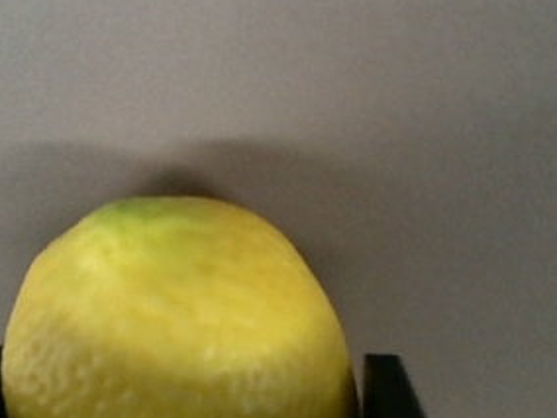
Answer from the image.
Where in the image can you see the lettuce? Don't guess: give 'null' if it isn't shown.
null

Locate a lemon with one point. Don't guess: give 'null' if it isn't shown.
[183, 379]

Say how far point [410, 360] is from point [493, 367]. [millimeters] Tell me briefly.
The distance separating point [410, 360] and point [493, 367] is roughly 20 millimetres.

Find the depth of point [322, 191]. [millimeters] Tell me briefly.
The picture puts point [322, 191] at a depth of 165 millimetres.

